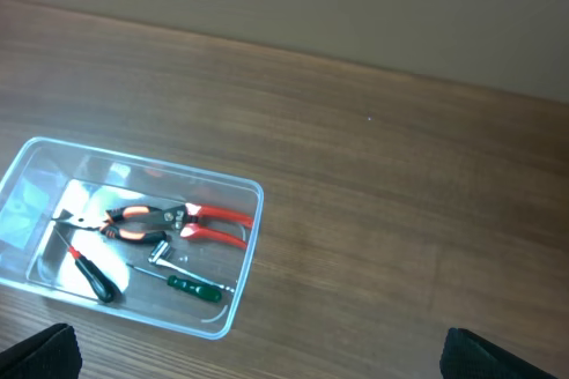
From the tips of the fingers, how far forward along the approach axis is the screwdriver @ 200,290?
32.0 centimetres or so.

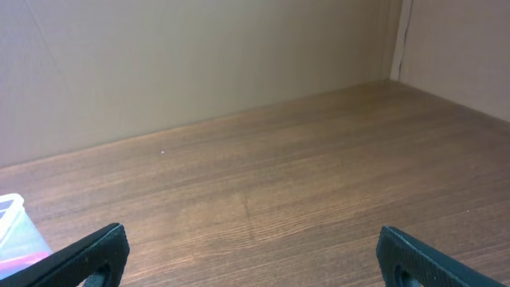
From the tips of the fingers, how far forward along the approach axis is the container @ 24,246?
13.5 centimetres or so.

